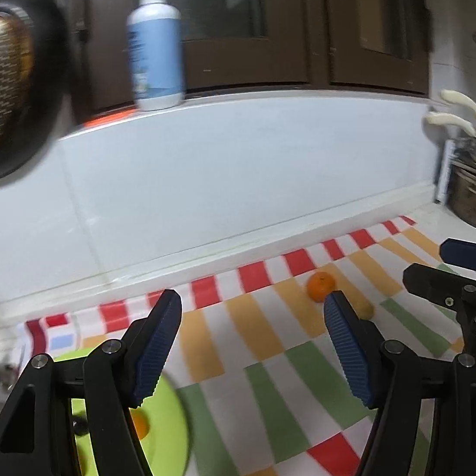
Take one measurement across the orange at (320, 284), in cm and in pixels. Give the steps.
Actual size ≈ 3.9 cm
Edge pixels: (309, 296), (330, 275)
Apparent size = √((330 − 309)² + (296 − 275)²) = 30 px
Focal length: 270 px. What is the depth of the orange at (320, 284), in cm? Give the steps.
Depth = focal length × actual size ÷ apparent size = 270 × 3.9 ÷ 30 = 35.1 cm
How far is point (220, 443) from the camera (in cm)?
18.5
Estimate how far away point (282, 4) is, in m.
0.31
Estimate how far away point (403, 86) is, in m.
0.48
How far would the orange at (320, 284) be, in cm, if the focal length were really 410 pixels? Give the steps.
Depth = focal length × actual size ÷ apparent size = 410 × 3.9 ÷ 30 = 53.3 cm
